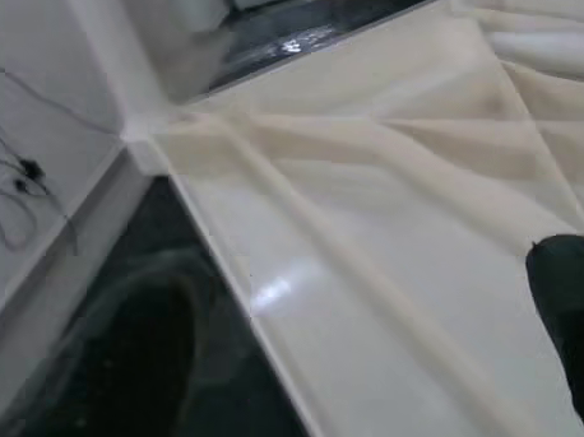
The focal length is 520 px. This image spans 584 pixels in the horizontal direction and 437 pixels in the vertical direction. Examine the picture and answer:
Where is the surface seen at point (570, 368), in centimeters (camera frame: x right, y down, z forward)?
(4.5, 2.5, 8.1)

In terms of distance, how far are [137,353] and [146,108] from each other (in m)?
0.337

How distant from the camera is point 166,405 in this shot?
0.081 meters

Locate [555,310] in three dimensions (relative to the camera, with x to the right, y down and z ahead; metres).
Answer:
(0.046, 0.016, 0.087)

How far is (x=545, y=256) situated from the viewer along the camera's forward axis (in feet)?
0.310

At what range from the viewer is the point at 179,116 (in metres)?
0.401

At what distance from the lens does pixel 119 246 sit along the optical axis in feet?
1.131

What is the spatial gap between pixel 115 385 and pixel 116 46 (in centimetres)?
34.1

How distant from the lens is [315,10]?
0.778 metres

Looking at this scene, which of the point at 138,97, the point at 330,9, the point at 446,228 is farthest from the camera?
the point at 330,9

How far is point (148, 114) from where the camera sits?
0.386m

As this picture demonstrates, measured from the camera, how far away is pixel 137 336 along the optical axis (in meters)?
0.075

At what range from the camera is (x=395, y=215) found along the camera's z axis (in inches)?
10.41

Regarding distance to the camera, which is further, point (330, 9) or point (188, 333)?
point (330, 9)

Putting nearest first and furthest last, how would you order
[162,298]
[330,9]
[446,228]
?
1. [162,298]
2. [446,228]
3. [330,9]

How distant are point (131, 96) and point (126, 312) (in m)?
0.329

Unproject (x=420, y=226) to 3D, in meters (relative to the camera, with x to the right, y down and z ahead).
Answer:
(0.063, 0.004, 0.252)

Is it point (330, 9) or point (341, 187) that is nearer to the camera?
point (341, 187)

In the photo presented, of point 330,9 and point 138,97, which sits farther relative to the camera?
point 330,9

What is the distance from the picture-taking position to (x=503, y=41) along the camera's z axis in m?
0.392

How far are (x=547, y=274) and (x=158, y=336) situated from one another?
68mm
